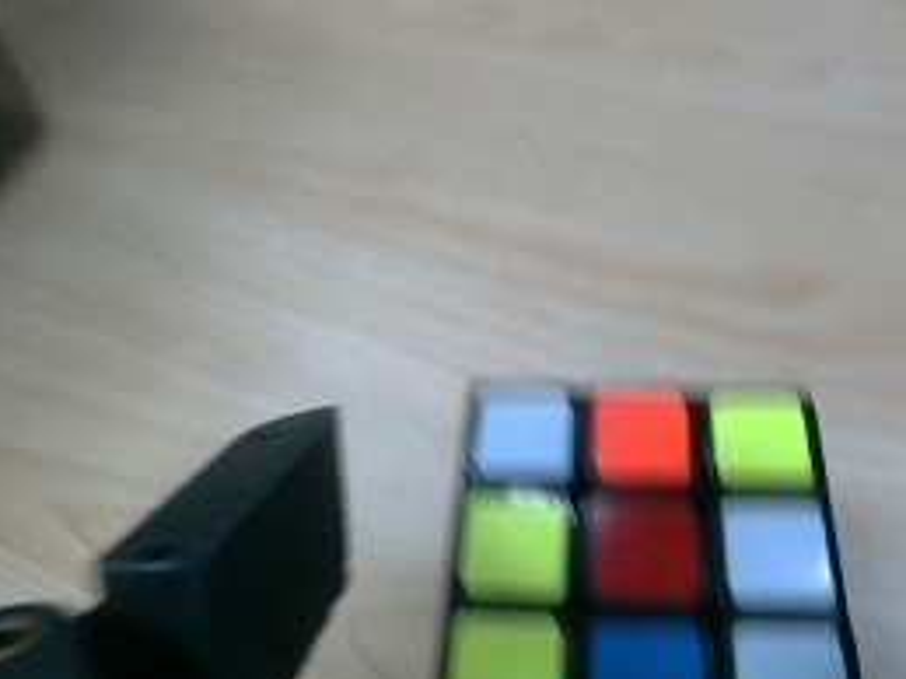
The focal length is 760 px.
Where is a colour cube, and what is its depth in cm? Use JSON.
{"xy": [648, 663], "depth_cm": 9.8}
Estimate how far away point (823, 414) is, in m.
0.186
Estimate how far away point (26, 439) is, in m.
0.189
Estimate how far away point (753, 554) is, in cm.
10.5
